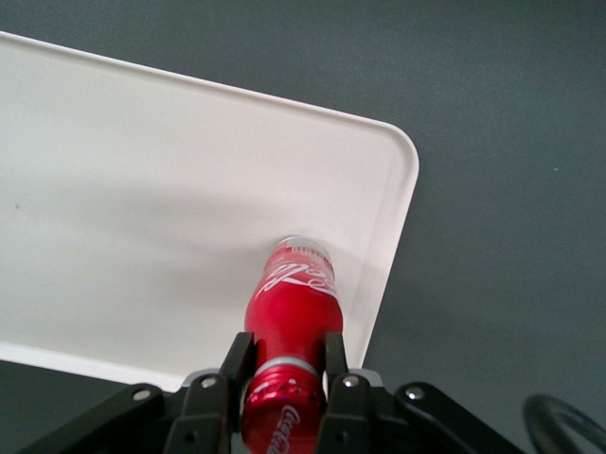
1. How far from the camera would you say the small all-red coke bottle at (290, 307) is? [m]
0.158 metres
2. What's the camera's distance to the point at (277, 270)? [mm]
193 millimetres
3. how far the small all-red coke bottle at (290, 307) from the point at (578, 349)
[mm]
315 millimetres
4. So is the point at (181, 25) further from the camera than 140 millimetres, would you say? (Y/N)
Y
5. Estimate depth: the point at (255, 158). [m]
0.281 metres
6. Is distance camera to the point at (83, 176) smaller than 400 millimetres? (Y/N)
Y
